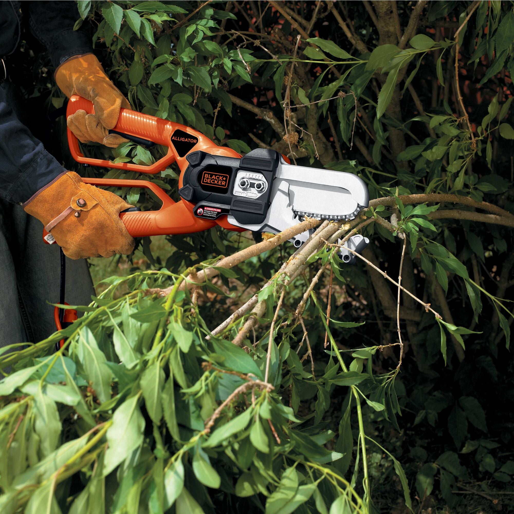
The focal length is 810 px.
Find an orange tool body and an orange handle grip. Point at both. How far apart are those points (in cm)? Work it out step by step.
Orange tool body: pixel (220, 188), depth ≈ 141.0 cm
Orange handle grip: pixel (149, 133), depth ≈ 148.7 cm
Gap across the image ≈ 17.2 cm
Depth gap = 148.7 − 141.0 = 7.7 cm
Total distance = √(gap across the image² + depth gap²) = √(17.2² + 7.7²) = 18.8 cm
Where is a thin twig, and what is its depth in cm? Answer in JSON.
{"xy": [398, 300], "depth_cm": 120.9}
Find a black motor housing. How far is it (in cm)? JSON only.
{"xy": [221, 183], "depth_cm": 140.9}
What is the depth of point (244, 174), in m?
1.384
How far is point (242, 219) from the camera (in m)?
1.384
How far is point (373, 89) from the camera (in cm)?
170.5
